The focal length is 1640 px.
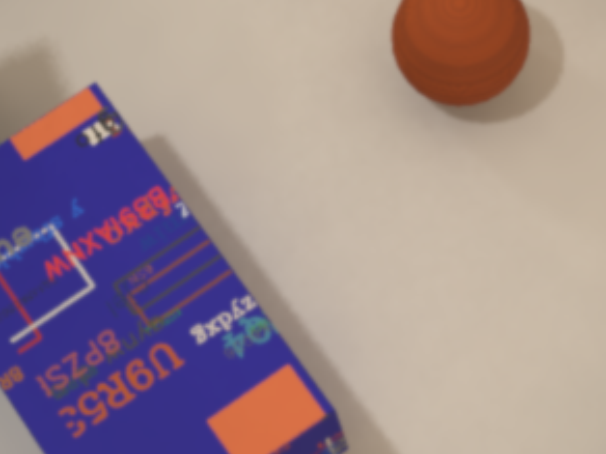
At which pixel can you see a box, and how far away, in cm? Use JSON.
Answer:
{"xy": [121, 336], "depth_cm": 60.6}

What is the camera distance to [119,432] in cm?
59.3

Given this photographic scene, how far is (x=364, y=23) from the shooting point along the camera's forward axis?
712mm

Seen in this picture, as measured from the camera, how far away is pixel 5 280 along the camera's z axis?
2.031ft

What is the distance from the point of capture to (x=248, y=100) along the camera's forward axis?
27.74 inches

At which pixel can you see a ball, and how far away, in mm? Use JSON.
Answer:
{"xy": [461, 36], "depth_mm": 645}
